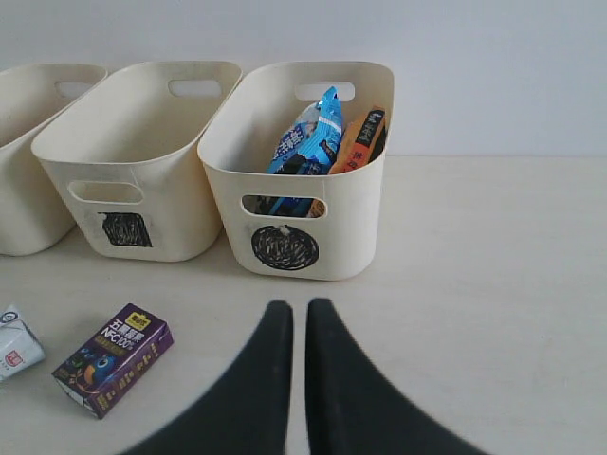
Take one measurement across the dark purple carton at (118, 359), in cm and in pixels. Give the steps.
True size ≈ 5.8 cm
Edges: (94, 335), (138, 379)
Apparent size = √((138 − 94)² + (379 − 335)²) = 62 px
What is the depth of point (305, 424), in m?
0.372
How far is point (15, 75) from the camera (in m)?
0.663
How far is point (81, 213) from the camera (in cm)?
49.8
